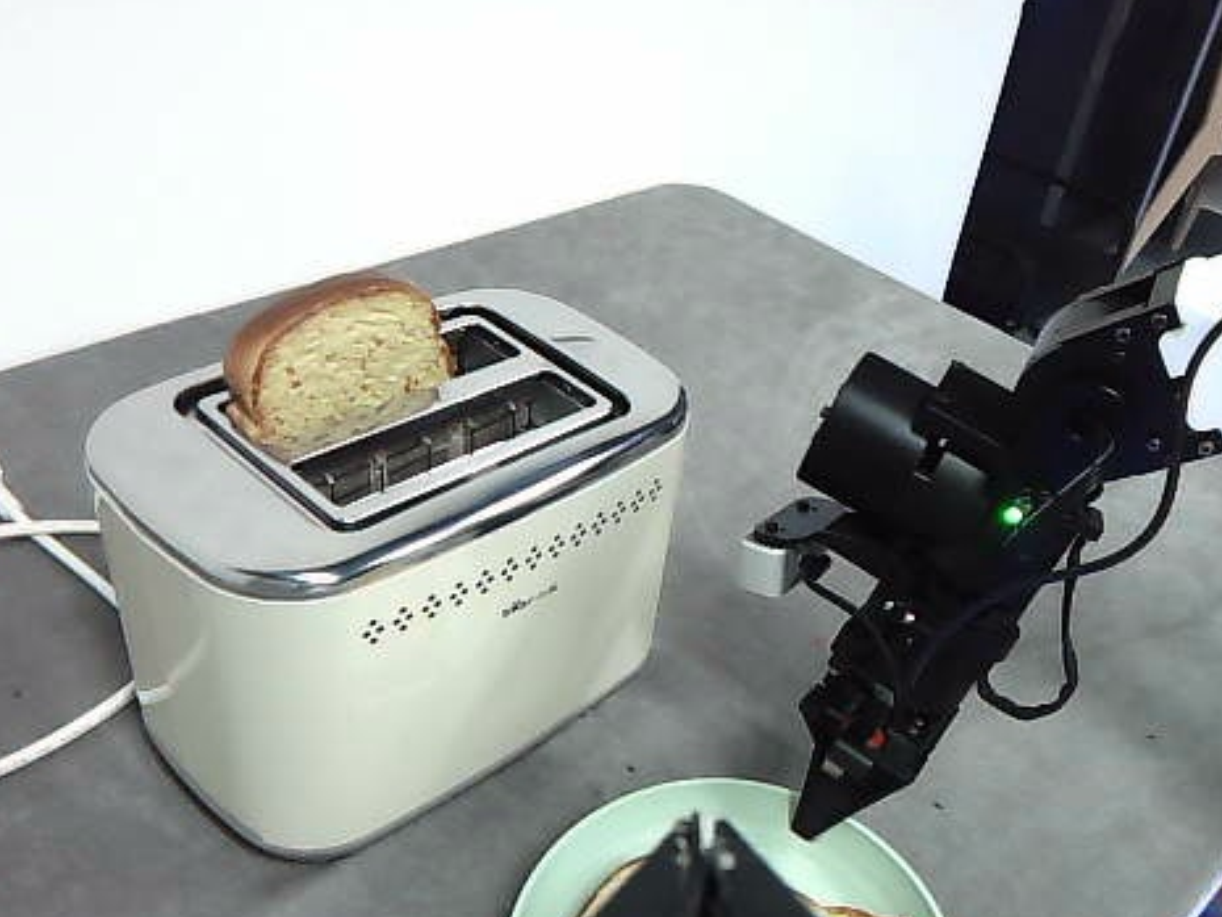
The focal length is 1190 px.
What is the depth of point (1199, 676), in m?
0.748
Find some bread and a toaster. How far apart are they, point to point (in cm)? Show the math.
Bread: at (329, 366), depth: about 50.5 cm
Toaster: at (371, 616), depth: about 45.6 cm
Difference across the image: about 11.0 cm
Depth difference = 50.5 - 45.6 = 4.9 cm
Total distance = sqrt(difference across the image^2 + depth difference^2) = sqrt(11.0^2 + 4.9^2) = 12.0 cm
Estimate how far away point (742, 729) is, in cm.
65.4
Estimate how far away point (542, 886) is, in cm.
54.0
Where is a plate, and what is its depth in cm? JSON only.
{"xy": [850, 868], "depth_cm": 57.9}
